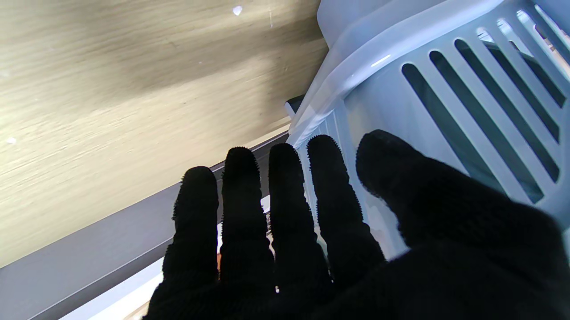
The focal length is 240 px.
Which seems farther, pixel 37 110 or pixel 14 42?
pixel 37 110

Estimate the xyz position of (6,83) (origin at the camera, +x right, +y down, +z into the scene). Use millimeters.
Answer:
(-129, -34, 109)

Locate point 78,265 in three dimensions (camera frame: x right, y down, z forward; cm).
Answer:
(-39.4, 20.1, 45.0)

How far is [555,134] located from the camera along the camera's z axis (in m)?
0.134

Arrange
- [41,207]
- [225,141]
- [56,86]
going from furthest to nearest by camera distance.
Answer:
[225,141] → [41,207] → [56,86]

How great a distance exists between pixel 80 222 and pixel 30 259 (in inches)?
6.47

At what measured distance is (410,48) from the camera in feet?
0.441

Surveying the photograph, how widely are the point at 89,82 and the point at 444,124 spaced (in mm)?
197

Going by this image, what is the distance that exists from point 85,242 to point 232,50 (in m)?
0.503

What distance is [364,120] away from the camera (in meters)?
0.153

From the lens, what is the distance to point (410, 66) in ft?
0.460

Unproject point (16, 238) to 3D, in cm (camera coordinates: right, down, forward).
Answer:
(-34.4, 10.1, 30.1)

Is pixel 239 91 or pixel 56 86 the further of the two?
pixel 239 91

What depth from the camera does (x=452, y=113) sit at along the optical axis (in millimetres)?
133

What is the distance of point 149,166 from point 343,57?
0.268 meters

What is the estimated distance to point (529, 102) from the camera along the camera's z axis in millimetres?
140

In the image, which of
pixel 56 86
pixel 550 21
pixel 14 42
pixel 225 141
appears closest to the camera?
pixel 14 42

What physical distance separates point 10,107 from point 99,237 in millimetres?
444

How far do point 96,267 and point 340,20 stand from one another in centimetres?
58.1

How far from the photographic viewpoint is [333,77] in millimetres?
146

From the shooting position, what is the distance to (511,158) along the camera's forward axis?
0.129 m

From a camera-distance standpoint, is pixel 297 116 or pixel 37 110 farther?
pixel 297 116

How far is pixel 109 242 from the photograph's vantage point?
0.467 meters
